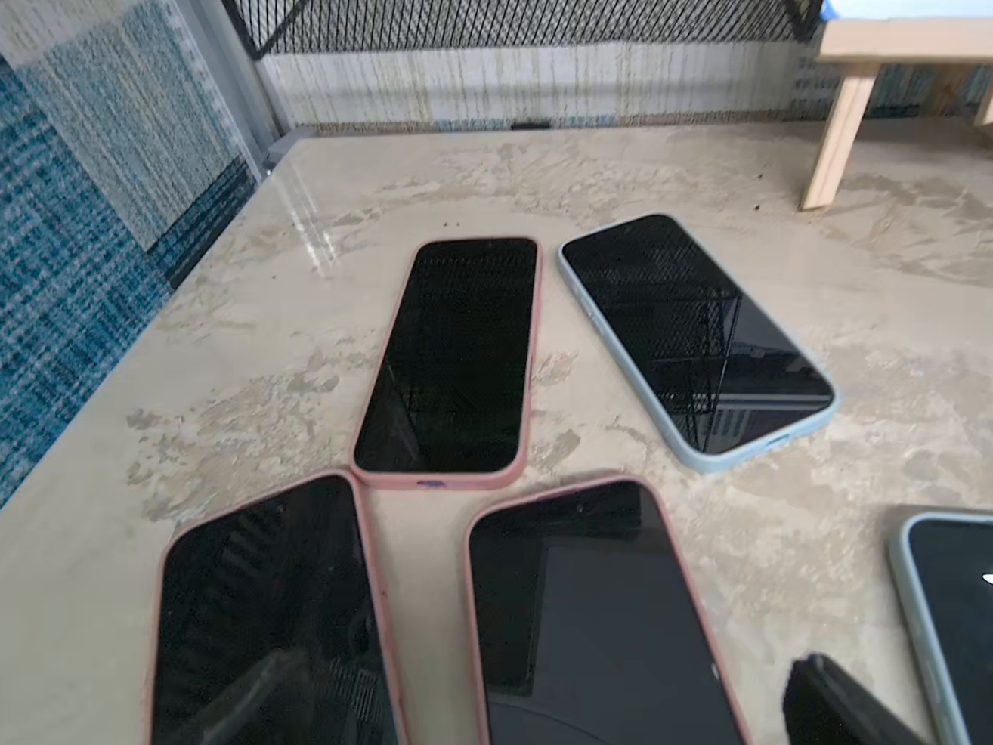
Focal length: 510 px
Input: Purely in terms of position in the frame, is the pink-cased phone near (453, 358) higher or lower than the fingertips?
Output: higher
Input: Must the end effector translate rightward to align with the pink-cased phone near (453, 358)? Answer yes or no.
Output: no
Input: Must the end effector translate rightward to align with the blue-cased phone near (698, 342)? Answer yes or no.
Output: yes
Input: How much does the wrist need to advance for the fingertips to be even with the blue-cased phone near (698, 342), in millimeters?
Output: 154 millimeters
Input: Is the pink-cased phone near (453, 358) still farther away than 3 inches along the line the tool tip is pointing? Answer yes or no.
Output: yes
